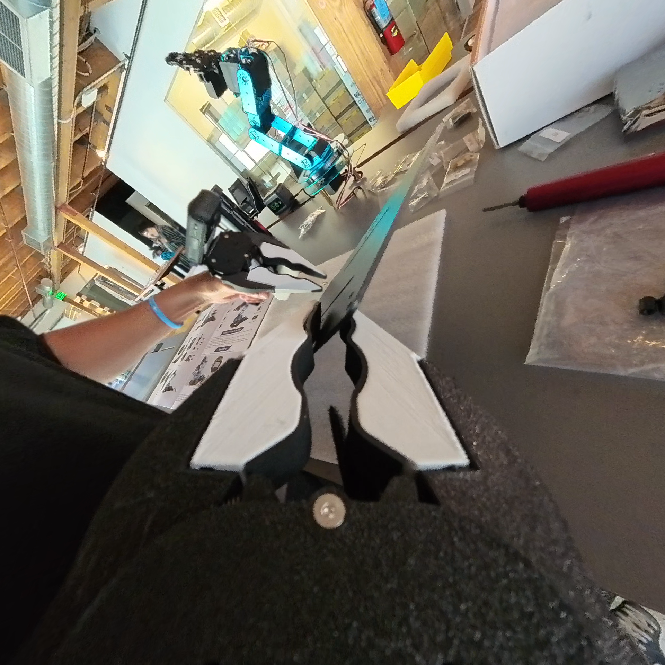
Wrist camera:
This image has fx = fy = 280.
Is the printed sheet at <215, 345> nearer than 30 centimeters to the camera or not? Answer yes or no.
No.

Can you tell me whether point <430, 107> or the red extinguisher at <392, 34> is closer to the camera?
point <430, 107>

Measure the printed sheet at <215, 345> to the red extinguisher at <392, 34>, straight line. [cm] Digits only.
268.1

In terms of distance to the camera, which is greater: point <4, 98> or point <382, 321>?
point <4, 98>

